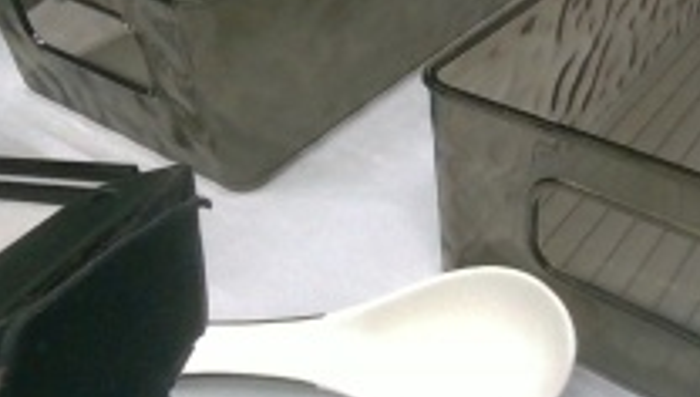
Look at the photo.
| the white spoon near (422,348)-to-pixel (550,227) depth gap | 1.6 in. |
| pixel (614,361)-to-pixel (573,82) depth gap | 2.4 in. |
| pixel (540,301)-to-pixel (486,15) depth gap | 6.7 in. |
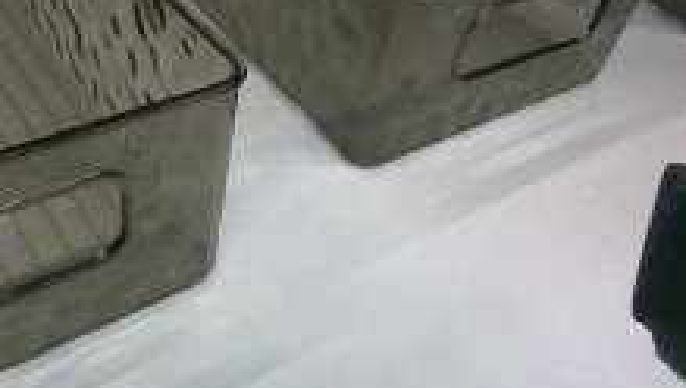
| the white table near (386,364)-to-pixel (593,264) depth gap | 1.8 in. |
